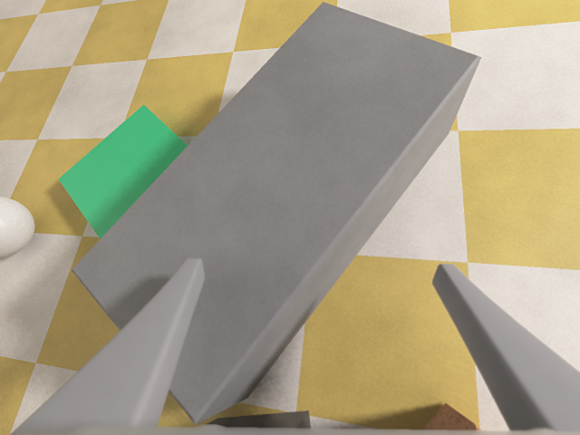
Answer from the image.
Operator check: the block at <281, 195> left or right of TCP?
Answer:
Left.
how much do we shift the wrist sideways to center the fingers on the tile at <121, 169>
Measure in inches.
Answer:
Left by 3.6in.
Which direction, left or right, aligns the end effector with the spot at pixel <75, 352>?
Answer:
Left.
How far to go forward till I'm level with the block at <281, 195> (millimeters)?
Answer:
Approx. 20mm.
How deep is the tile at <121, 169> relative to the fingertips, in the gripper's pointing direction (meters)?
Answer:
Approx. 0.081m.
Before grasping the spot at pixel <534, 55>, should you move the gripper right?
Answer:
Yes.
